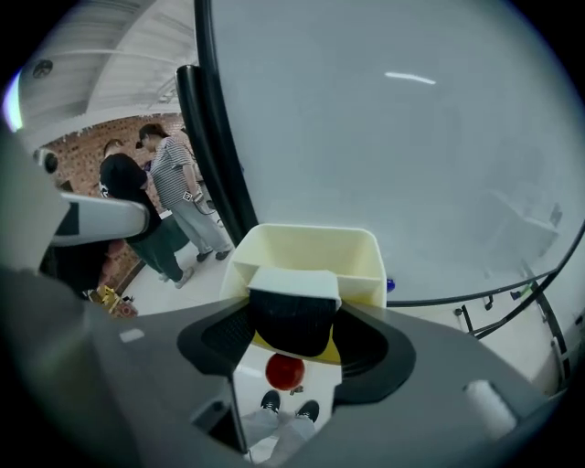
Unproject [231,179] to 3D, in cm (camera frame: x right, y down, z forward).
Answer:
(-5.6, -4.7, 11.3)

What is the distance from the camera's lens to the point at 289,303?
0.080m

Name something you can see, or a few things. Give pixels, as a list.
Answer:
- eraser (294, 284)
- cream whiteboard box (315, 246)

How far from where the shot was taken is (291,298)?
80mm

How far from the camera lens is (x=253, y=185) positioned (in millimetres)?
120

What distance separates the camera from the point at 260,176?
0.114 m

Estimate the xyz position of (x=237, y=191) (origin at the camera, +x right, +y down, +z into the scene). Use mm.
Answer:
(-53, -38, 121)

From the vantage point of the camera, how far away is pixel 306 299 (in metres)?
0.078

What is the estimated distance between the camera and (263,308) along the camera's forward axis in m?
0.083

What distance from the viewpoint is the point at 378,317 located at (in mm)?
64

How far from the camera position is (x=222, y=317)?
6.3 cm
